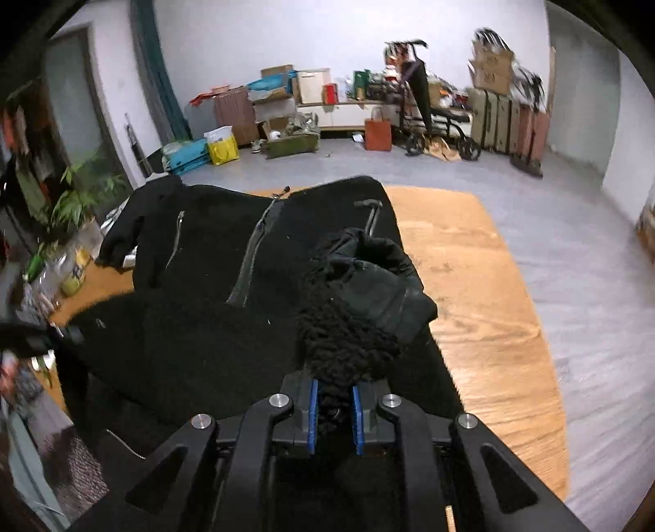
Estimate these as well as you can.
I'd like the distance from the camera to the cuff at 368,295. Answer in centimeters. I'd estimate 10.2 cm.
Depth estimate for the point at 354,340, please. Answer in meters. The depth is 0.095 m.
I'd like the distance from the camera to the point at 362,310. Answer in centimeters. 10.0 cm or so.
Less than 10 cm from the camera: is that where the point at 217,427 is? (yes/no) Yes
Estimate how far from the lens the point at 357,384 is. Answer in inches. Roughly 3.5 in.
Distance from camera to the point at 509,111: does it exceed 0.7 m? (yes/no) Yes
